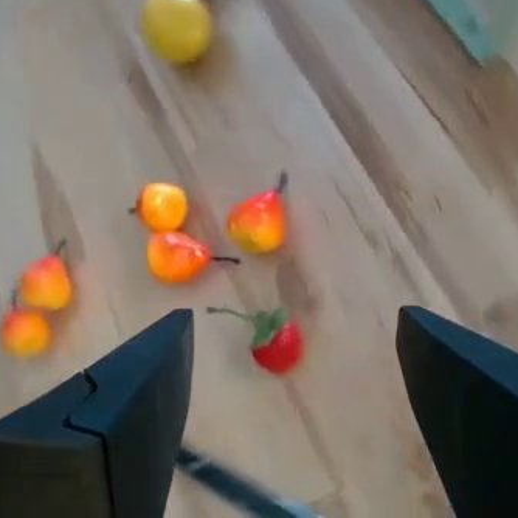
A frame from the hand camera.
With columns numbered from the left edge, is the column shift that would bring the yellow lemon to the centre positive or negative?
positive
Would moving the gripper left in the camera's view bring it closer to the yellow lemon?
yes
With y growing downward, would a filter keeping objects whose y is smaller than the y of the yellow lemon keep the red toy strawberry at (275, 346)?
no
